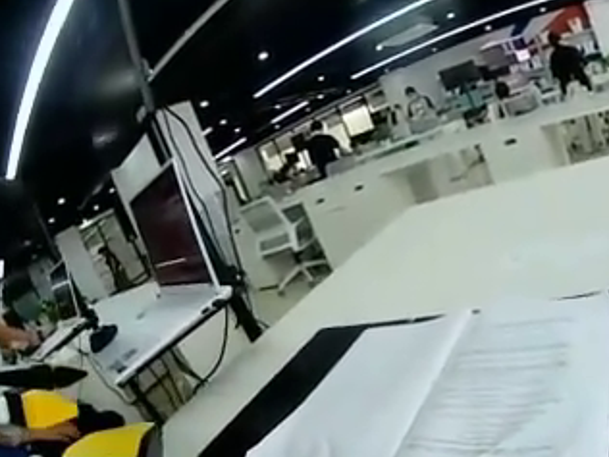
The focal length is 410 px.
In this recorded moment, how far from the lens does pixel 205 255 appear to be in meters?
0.677

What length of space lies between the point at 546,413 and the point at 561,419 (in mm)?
17

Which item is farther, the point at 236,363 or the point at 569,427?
the point at 236,363

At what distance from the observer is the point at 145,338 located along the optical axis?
678 mm

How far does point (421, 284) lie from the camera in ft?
2.226

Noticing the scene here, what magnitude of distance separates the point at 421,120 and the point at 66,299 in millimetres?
5293

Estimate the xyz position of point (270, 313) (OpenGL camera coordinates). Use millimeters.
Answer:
(-284, -680, -3257)

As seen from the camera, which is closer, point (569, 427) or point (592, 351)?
point (569, 427)

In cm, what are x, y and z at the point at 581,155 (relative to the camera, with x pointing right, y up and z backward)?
(300.9, 89.1, -371.4)

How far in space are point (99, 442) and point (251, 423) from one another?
16.50 inches

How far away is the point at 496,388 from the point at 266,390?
1.159ft

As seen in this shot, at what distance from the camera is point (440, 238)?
874 millimetres

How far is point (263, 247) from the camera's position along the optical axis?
364.2cm

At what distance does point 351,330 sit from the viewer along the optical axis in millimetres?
634

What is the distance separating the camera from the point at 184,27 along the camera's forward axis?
3.514 m

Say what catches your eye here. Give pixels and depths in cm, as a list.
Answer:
- pages (469, 405): 32.4 cm

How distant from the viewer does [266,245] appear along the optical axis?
3.616 meters

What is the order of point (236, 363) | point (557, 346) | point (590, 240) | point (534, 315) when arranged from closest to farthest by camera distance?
point (557, 346), point (534, 315), point (590, 240), point (236, 363)
